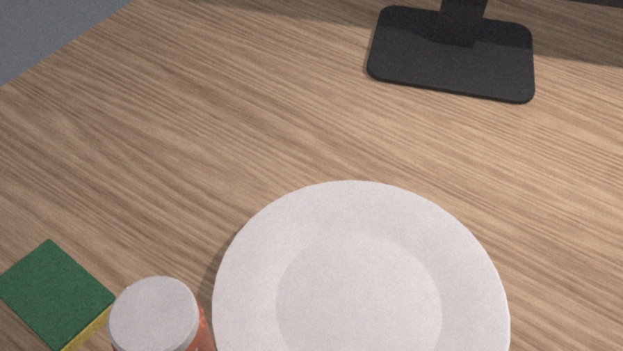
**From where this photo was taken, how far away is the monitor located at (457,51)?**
In this image, the depth of the monitor located at (457,51) is roughly 72.9 cm.

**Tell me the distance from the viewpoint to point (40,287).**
In camera coordinates, point (40,287) has a depth of 47.9 cm.

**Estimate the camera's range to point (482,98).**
The z-distance from the camera to point (482,98) is 68.2 cm.

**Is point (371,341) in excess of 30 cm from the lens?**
Yep.

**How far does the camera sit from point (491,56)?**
Point (491,56) has a depth from the camera of 72.3 cm.

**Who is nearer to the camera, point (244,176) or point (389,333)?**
Between point (244,176) and point (389,333), the one closer to the camera is point (389,333).

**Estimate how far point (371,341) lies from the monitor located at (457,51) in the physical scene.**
A string stretched from the monitor located at (457,51) to point (371,341) would measure 43.3 cm.

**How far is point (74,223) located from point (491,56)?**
Taking depth into account, point (74,223) and point (491,56) are 56.1 cm apart.

